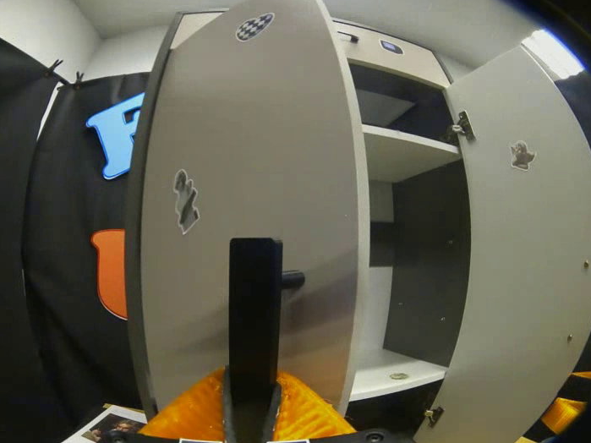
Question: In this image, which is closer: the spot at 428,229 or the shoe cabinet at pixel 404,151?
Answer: the shoe cabinet at pixel 404,151

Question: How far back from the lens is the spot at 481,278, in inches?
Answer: 9.3 inches

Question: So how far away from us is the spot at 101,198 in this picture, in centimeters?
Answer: 49.4 centimeters

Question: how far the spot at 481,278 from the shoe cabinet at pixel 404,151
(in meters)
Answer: 0.176 meters

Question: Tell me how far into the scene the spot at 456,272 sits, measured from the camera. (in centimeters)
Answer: 27.9 centimeters

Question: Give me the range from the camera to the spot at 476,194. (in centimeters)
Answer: 25.0 centimeters

